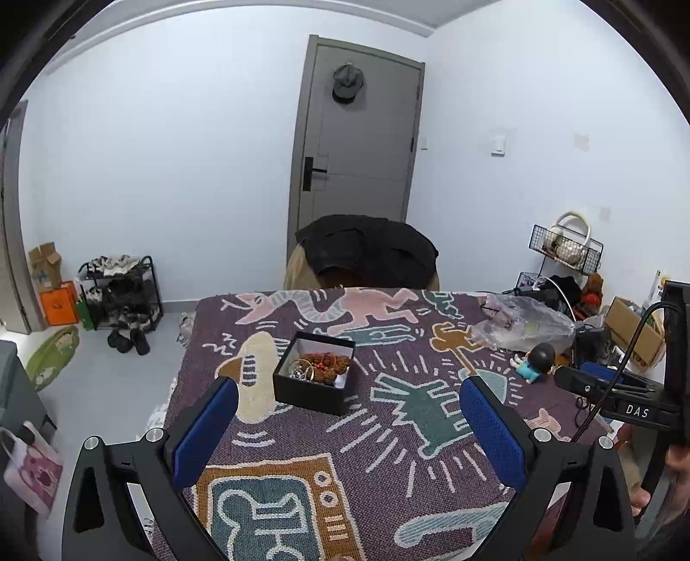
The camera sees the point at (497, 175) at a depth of 4 feet.
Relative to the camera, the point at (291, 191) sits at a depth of 5 feet.
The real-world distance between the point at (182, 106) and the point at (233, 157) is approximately 2 feet.
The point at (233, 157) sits 5 feet from the camera.
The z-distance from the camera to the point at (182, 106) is 4 feet.
